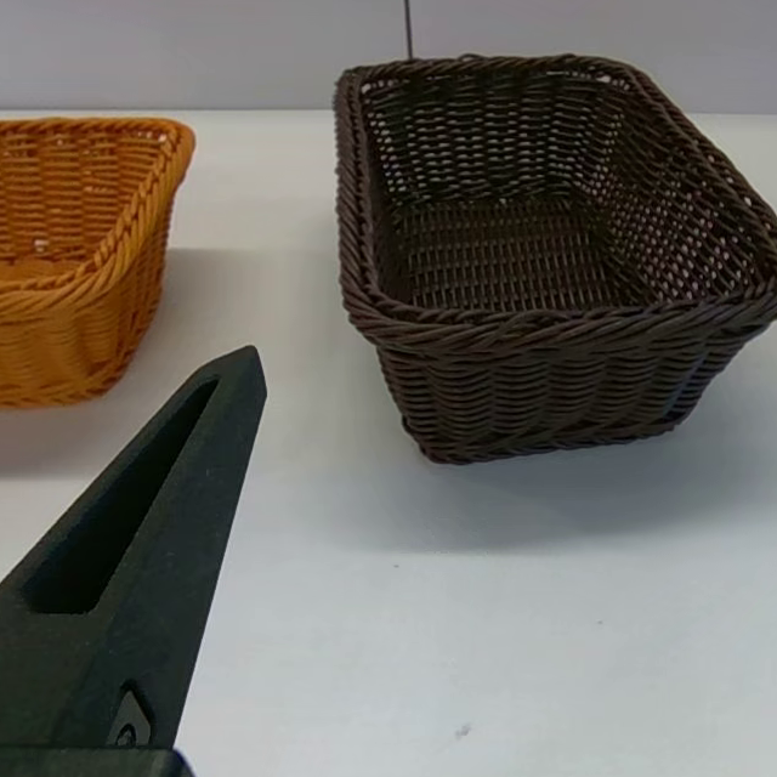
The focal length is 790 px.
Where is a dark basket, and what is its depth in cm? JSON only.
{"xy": [571, 257], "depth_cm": 48.7}
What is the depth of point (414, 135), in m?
0.504
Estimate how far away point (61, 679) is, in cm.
6.8
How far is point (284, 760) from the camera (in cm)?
25.9
